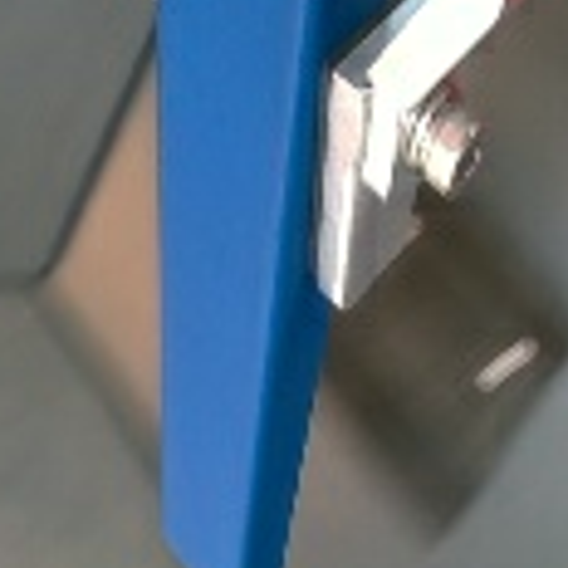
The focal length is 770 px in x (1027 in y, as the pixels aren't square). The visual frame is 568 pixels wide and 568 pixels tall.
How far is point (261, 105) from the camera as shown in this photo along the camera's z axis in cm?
12.0

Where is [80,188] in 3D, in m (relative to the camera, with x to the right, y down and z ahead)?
(-0.141, -0.050, 0.527)

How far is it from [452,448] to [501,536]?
0.148ft

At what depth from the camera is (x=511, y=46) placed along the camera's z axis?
15.72 inches

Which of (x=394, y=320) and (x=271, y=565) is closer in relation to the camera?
(x=271, y=565)

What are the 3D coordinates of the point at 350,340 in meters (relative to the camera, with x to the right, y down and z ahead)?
(0.037, 0.024, 0.435)

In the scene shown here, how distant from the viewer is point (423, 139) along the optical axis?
0.11 meters

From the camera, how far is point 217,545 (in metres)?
0.20

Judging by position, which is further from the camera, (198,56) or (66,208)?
(66,208)

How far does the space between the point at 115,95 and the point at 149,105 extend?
0.02 m

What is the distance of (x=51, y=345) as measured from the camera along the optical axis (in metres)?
0.54

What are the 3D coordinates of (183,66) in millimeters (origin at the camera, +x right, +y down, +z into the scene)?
(-17, -27, 129)

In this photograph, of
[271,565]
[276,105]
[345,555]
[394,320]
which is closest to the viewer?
[276,105]

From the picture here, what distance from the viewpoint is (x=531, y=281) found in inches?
15.78

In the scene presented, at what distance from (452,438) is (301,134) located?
32.1 centimetres

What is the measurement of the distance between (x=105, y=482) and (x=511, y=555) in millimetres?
257

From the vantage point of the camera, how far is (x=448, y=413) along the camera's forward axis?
419 millimetres

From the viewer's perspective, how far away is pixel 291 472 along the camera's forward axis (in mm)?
184

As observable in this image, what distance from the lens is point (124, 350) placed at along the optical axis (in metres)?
0.52

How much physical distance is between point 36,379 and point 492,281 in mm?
310

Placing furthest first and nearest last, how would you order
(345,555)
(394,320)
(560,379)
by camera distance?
(345,555), (394,320), (560,379)

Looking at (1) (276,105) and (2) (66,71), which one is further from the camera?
(2) (66,71)

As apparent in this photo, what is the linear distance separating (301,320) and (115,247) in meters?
0.39
